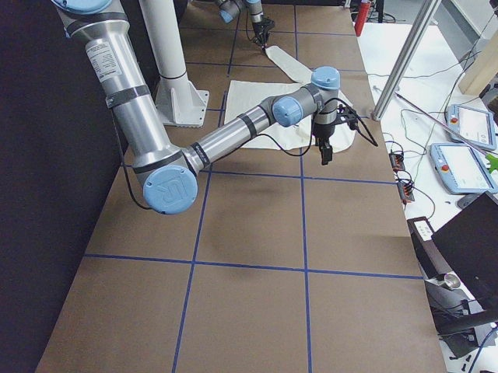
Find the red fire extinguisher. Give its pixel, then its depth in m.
(362, 12), 1.970 m
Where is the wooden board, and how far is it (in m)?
(482, 70), 1.595 m
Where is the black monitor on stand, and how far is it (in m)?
(458, 260), 0.927 m
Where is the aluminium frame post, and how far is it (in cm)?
(426, 12), 101.5 cm
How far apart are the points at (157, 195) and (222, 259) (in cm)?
49.0
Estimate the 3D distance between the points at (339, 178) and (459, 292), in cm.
59.1
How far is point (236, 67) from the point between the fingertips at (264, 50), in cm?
22.8
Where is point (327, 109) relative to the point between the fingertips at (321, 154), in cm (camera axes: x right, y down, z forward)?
-3.5, -10.6, -20.5
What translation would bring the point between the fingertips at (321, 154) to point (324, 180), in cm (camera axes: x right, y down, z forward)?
6.7, 9.2, 22.2
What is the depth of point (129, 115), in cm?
59.3
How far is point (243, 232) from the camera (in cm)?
108.8
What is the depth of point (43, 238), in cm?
88.4
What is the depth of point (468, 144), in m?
1.426
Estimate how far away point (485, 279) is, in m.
0.843
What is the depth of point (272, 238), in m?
1.073
